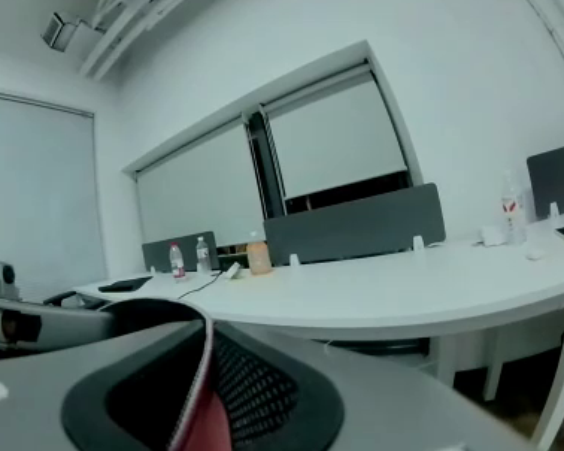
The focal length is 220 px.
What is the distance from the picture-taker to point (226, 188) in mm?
1470

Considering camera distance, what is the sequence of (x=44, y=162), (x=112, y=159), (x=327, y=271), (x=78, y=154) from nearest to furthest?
(x=327, y=271) < (x=44, y=162) < (x=78, y=154) < (x=112, y=159)

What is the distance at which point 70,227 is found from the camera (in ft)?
3.995

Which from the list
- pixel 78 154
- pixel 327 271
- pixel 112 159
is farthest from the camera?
pixel 112 159

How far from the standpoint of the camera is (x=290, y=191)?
1377mm

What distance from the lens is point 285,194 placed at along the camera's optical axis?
138.8 centimetres

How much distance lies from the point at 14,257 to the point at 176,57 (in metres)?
1.987

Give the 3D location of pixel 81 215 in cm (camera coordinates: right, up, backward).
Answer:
(-157.1, 5.9, -131.3)

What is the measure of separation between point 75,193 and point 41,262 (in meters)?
0.626

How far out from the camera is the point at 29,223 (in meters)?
0.916

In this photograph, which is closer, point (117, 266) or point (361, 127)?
point (361, 127)

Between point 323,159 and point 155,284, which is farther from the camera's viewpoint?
point 323,159

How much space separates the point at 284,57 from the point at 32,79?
2.072m

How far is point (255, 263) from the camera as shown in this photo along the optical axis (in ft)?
3.393

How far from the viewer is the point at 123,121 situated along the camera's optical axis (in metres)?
1.688

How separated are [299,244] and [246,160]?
0.660 metres

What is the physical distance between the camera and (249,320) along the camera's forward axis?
57.7 cm

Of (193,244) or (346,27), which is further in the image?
(193,244)

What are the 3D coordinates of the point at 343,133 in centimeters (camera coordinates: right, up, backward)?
(36.4, 50.4, -124.5)

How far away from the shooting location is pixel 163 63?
1.464m

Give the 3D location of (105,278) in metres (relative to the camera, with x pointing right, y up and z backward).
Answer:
(-1.407, -0.471, -1.435)

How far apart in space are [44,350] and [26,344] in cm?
1.3

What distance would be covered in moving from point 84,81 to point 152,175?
49.50 inches
